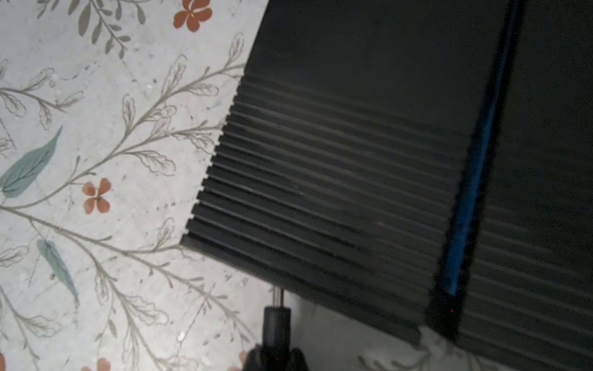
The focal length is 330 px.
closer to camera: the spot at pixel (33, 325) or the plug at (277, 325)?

the plug at (277, 325)

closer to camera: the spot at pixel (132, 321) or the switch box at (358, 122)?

the switch box at (358, 122)

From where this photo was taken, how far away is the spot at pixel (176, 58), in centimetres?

approximately 12.9 centimetres

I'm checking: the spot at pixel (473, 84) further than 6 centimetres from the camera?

yes

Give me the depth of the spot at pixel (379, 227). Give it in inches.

approximately 3.3 inches

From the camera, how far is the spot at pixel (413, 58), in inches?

approximately 3.5 inches

